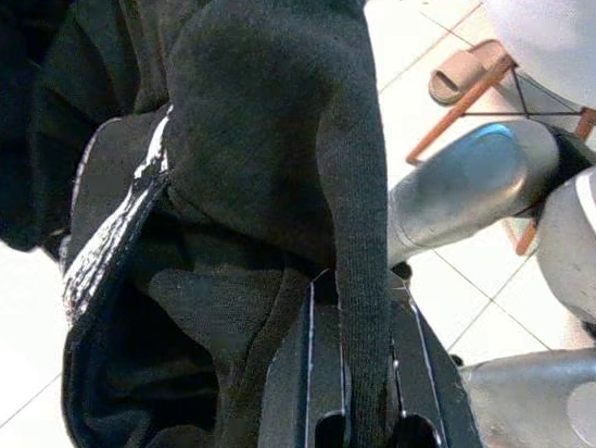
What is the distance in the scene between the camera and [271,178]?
0.107 meters

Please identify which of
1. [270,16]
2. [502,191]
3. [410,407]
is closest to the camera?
[410,407]

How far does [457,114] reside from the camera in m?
0.997

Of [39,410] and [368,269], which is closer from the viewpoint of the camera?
[368,269]

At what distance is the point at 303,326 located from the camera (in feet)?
0.255

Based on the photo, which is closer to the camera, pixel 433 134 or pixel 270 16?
pixel 270 16

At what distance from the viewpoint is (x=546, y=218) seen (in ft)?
1.039

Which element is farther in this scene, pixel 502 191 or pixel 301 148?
pixel 502 191

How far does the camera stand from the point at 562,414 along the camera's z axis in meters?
0.320

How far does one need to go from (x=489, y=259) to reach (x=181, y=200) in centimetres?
91.8

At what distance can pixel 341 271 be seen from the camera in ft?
0.248

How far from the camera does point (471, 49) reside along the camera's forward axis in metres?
1.104

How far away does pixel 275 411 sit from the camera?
0.067 metres

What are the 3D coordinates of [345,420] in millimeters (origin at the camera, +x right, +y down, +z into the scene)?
(7, 29, 65)

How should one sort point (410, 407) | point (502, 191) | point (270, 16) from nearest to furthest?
point (410, 407) < point (270, 16) < point (502, 191)

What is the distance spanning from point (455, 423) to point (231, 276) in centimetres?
7.2

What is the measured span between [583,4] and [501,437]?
51.8cm

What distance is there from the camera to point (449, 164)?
0.380 metres

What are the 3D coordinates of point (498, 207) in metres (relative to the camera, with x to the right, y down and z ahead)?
(0.162, -0.014, 0.349)

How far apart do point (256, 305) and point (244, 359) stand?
1.4cm

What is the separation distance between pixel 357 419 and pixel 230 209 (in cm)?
6.4

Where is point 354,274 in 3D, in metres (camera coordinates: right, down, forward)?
(0.010, 0.008, 0.074)

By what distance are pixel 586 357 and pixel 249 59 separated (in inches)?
13.65
